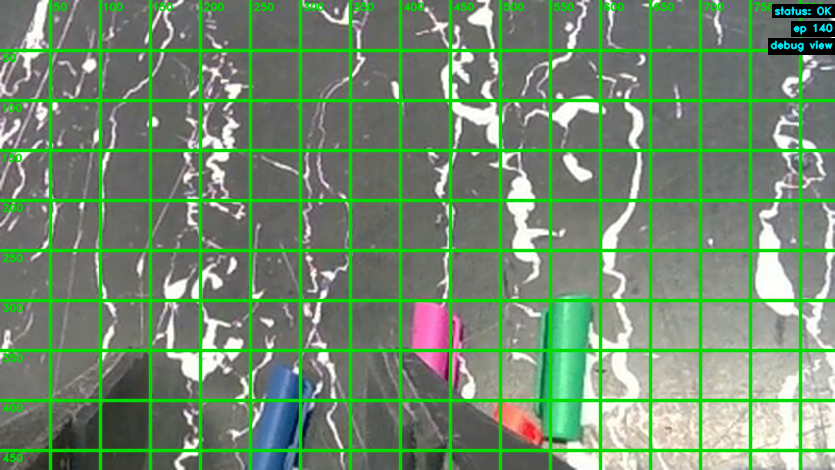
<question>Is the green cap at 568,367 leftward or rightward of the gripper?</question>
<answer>Right</answer>
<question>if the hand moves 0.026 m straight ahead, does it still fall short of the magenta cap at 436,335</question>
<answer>Yes</answer>
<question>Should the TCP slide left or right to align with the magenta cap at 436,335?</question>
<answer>Right</answer>
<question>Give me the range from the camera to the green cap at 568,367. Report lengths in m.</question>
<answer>Roughly 0.229 m</answer>
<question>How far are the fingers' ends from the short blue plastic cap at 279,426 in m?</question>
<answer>Roughly 0.114 m</answer>
